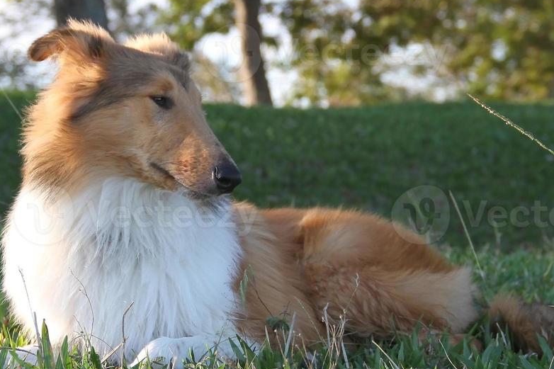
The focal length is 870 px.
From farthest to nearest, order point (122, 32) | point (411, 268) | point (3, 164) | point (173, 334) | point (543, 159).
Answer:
1. point (122, 32)
2. point (543, 159)
3. point (3, 164)
4. point (411, 268)
5. point (173, 334)

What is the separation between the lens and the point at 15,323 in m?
3.90

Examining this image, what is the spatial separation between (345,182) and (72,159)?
6958 millimetres

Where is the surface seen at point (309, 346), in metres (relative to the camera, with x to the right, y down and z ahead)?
(0.14, 0.71, 3.80)

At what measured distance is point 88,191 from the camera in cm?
359

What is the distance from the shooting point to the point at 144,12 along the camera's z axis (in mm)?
28122

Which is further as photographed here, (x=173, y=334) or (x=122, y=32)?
(x=122, y=32)

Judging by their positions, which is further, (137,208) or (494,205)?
(494,205)

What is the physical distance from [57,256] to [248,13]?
16683 millimetres

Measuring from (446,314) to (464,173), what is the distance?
7.20 metres

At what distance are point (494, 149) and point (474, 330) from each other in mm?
7951

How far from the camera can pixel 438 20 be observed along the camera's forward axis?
24.2m

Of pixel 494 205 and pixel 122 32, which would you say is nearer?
pixel 494 205

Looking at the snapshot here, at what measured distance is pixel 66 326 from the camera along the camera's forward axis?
3558 millimetres

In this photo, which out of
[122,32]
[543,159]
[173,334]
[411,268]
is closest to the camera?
[173,334]

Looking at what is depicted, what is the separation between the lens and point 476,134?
39.6ft

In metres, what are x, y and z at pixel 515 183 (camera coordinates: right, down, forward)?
(3.01, -0.02, 11.01)

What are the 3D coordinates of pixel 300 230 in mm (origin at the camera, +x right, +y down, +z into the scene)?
(114, 229, 4329)

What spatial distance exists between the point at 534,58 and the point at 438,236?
22667 millimetres

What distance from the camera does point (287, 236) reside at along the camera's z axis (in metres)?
4.28

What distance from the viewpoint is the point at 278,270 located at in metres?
3.96

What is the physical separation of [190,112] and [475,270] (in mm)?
2880

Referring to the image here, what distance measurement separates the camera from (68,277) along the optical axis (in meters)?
3.57
